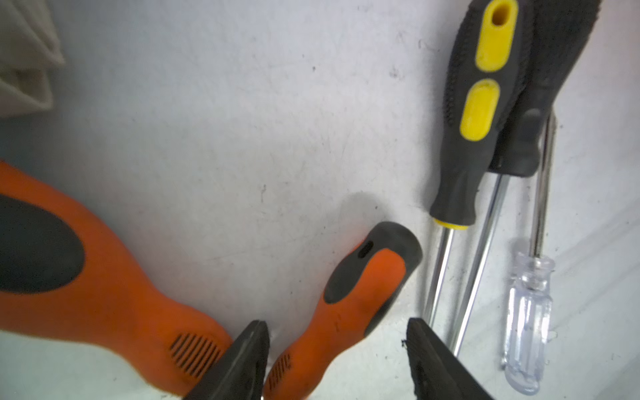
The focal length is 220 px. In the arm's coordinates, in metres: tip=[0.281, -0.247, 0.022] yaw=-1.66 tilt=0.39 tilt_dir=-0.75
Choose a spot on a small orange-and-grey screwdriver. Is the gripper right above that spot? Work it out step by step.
Small orange-and-grey screwdriver: pixel (359, 287)
Going straight down, the gripper lands at: (329, 327)
Gap right in the picture ≈ 0.008 m
Gap up in the picture ≈ 0.023 m
Picture right, in the arm's axes = (cos(yaw), sin(yaw)) = (cos(-1.66), sin(-1.66)) = (-0.089, -0.996)
Picture up, in the arm's axes = (-sin(yaw), cos(yaw)) = (0.996, -0.089)
Move = gap right × picture right + gap up × picture up = 0.008 × (-0.089, -0.996) + 0.023 × (0.996, -0.089) = (0.022, -0.010) m
Goal = tip + move = (0.281, -0.247) + (0.022, -0.010) = (0.303, -0.257) m
Distance to move = √(0.022² + (-0.010)²) = 0.024 m
Lined up (within 0.02 m)? 0.024 ≥ 0.02, so no
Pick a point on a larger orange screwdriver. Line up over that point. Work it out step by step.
Larger orange screwdriver: pixel (86, 277)
Going straight down, the gripper lands at: (329, 327)
Gap right in the picture ≈ -0.071 m
Gap up in the picture ≈ 0.037 m
Picture right, in the arm's axes = (cos(yaw), sin(yaw)) = (cos(-1.66), sin(-1.66)) = (-0.089, -0.996)
Picture up, in the arm's axes = (-sin(yaw), cos(yaw)) = (0.996, -0.089)
Move = gap right × picture right + gap up × picture up = -0.071 × (-0.089, -0.996) + 0.037 × (0.996, -0.089) = (0.043, 0.067) m
Goal = tip + move = (0.281, -0.247) + (0.043, 0.067) = (0.324, -0.180) m
Distance to move = √(0.043² + 0.067²) = 0.080 m
Lined up already (within 0.02 m)? 0.080 ≥ 0.02, so no
